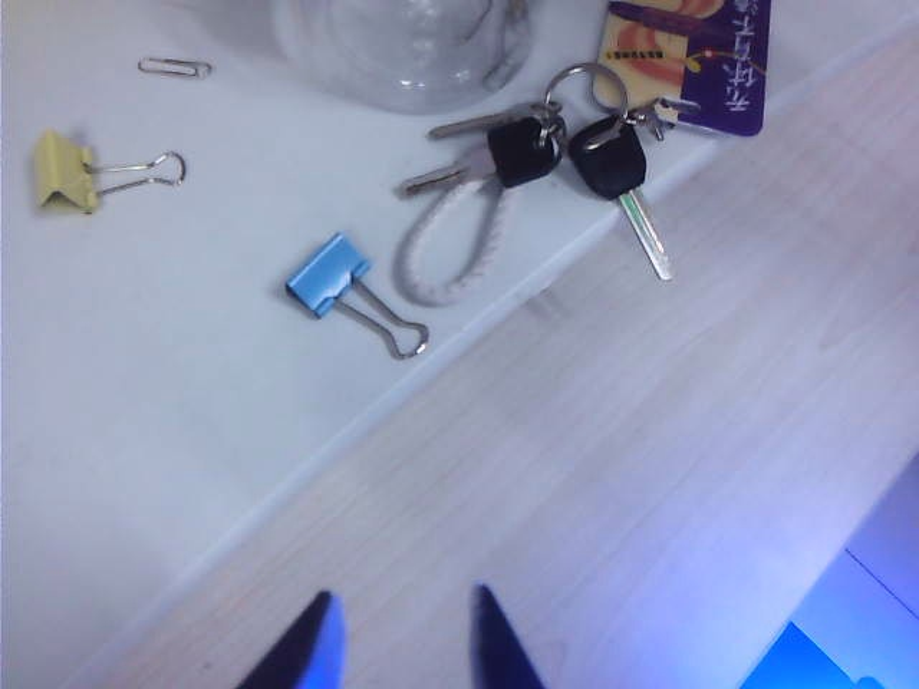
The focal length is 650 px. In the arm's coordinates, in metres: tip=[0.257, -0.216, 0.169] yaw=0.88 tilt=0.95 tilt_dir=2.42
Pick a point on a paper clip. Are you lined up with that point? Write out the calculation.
Paper clip: pixel (177, 68)
Spot straight below the gripper: (424, 637)
Offset right in the picture ~ -0.102 m
Offset up in the picture ~ 0.194 m
Picture right, in the arm's axes = (cos(yaw), sin(yaw)) = (cos(0.88), sin(0.88)) = (0.637, 0.771)
Picture up, in the arm's axes = (-sin(yaw), cos(yaw)) = (-0.771, 0.637)
Move = offset right * picture right + offset up * picture up = -0.102 * (0.637, 0.771) + 0.194 * (-0.771, 0.637) = (-0.215, 0.045) m
New position = tip + move = (0.257, -0.216) + (-0.215, 0.045) = (0.042, -0.171) m
Distance to move = sqrt((-0.215)**2 + 0.045**2) = 0.220 m
Lined up (within 0.02 m)? 0.220 >= 0.02, so no
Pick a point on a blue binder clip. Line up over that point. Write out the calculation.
Blue binder clip: pixel (326, 274)
Spot straight below the gripper: (424, 637)
Offset right in the picture ~ -0.037 m
Offset up in the picture ~ 0.106 m
Picture right, in the arm's axes = (cos(yaw), sin(yaw)) = (cos(0.88), sin(0.88)) = (0.637, 0.771)
Picture up, in the arm's axes = (-sin(yaw), cos(yaw)) = (-0.771, 0.637)
Move = offset right * picture right + offset up * picture up = -0.037 * (0.637, 0.771) + 0.106 * (-0.771, 0.637) = (-0.105, 0.039) m
New position = tip + move = (0.257, -0.216) + (-0.105, 0.039) = (0.152, -0.177) m
Distance to move = sqrt((-0.105)**2 + 0.039**2) = 0.112 m
Lined up before the move (within 0.02 m)? 0.112 >= 0.02, so no
